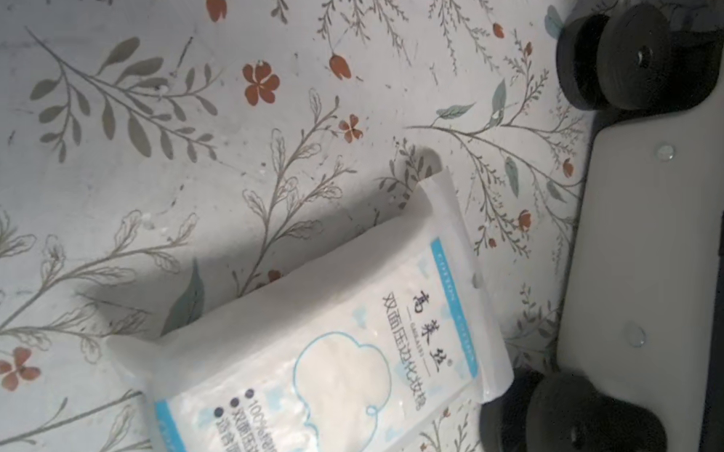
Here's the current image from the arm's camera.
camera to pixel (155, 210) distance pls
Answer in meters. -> 0.182
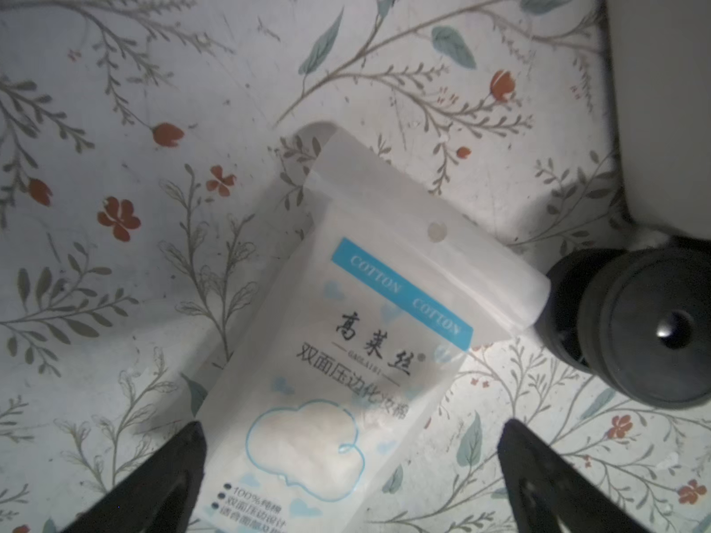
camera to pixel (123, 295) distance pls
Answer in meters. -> 0.133
